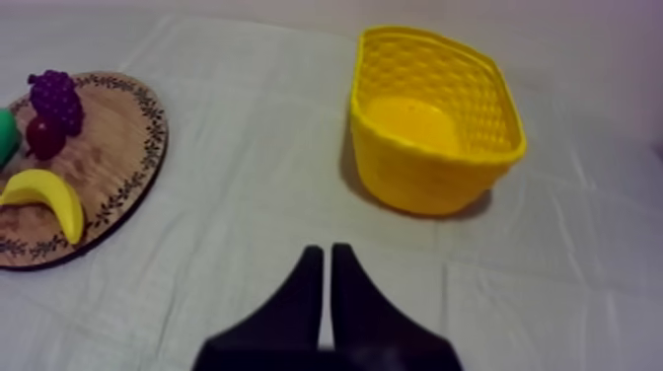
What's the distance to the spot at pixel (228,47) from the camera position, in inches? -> 20.8 in.
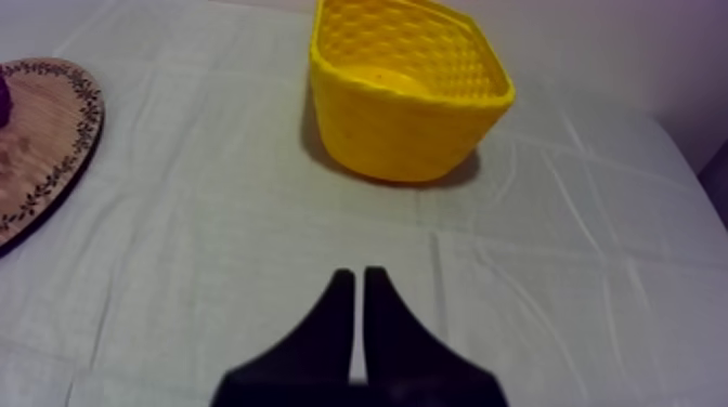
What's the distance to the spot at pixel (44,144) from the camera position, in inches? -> 11.7 in.
